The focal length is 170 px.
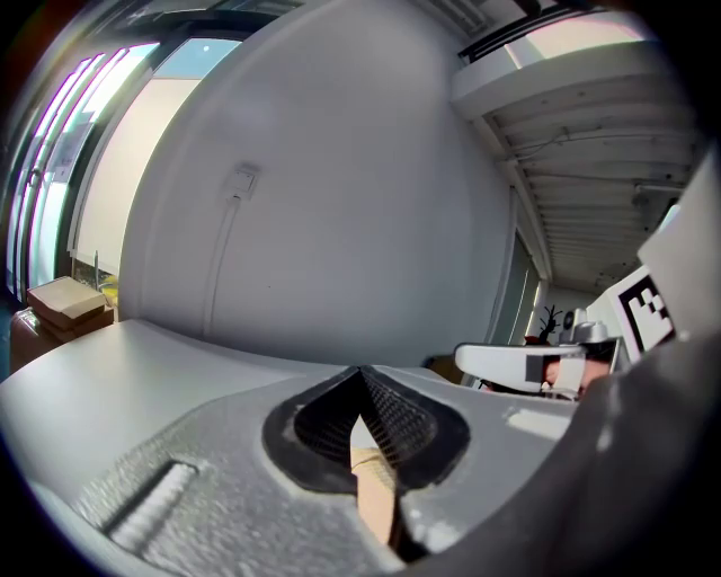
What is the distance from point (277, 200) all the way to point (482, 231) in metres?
1.247

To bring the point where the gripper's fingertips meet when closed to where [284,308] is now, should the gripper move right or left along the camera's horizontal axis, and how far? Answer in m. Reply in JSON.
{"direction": "left", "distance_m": 0.258}

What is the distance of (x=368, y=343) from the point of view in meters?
0.701

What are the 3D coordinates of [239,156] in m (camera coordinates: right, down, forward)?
(-0.384, -0.412, 0.397)

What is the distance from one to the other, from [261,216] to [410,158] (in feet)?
2.226

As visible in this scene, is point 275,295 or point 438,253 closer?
point 275,295

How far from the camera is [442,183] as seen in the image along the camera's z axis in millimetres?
762

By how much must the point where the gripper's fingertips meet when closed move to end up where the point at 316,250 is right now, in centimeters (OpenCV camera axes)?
(-15.5, -16.9, 44.9)

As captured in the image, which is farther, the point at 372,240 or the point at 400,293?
the point at 400,293

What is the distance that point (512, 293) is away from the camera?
1.890 metres

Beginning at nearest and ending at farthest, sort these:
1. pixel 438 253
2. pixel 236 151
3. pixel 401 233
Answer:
pixel 236 151 < pixel 401 233 < pixel 438 253

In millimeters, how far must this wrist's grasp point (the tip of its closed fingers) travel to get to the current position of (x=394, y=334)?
692

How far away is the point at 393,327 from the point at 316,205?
593 millimetres

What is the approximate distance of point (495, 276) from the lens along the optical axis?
1.208 meters

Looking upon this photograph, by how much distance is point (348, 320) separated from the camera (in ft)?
2.113

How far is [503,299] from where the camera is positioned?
1.294 meters

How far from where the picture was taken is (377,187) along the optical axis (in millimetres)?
615

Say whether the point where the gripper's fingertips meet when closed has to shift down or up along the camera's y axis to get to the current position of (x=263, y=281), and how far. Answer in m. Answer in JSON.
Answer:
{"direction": "up", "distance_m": 0.065}

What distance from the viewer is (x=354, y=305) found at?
647 millimetres

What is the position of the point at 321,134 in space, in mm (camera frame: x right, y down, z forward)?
(-137, -544, 488)

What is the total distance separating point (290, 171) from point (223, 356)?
1.971 feet

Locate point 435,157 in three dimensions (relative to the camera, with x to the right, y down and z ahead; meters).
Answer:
(0.395, -0.665, 0.719)

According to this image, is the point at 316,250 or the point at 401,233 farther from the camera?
the point at 401,233

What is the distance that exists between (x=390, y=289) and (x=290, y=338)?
43.9cm

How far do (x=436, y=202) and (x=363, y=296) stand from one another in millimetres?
601

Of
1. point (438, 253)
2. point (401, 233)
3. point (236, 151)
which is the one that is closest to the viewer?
point (236, 151)

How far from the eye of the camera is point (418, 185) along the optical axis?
0.696 metres
